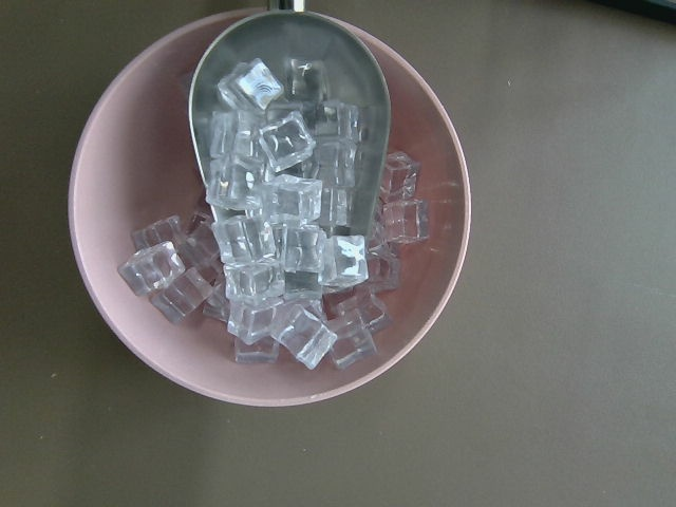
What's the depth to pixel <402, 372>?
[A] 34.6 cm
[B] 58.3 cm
A
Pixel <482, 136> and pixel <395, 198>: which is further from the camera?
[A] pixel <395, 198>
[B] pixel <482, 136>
B
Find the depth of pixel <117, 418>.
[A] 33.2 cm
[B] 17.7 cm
A
